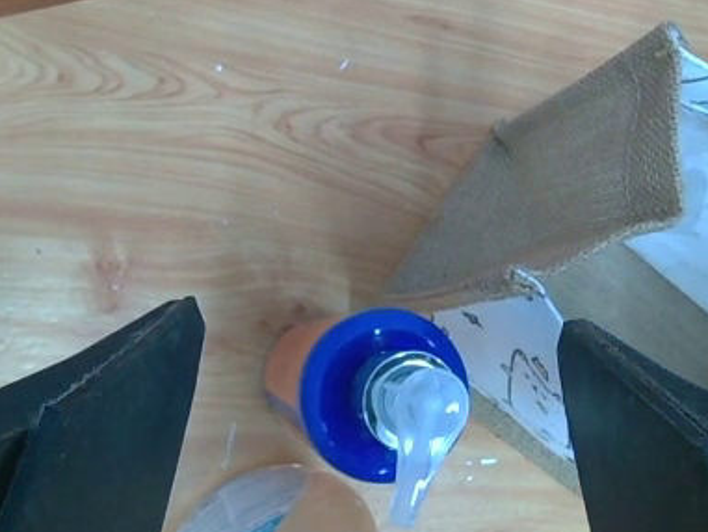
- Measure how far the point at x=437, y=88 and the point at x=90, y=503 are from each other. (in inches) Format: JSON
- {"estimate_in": 12.9}
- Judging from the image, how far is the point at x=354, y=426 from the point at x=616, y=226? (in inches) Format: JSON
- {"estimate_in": 4.3}
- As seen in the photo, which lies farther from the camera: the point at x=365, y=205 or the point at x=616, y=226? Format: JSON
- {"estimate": "point at x=365, y=205"}
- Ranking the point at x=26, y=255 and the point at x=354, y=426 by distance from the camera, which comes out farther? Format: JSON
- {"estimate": "point at x=26, y=255"}
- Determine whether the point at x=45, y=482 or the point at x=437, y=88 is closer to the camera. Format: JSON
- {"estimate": "point at x=45, y=482"}
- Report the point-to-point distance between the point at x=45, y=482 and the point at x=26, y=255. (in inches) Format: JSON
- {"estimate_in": 10.9}
